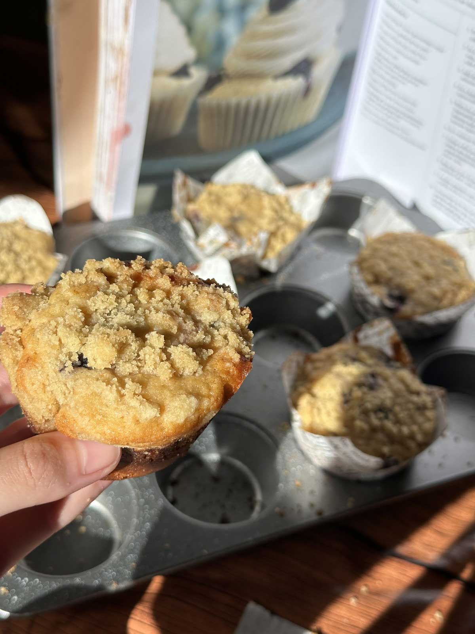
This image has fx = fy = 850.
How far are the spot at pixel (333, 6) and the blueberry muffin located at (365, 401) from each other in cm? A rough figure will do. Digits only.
25

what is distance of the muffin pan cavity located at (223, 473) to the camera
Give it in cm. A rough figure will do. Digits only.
46

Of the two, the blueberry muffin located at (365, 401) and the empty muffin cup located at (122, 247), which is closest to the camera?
blueberry muffin

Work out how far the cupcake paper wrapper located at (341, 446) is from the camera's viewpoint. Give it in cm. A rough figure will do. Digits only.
40

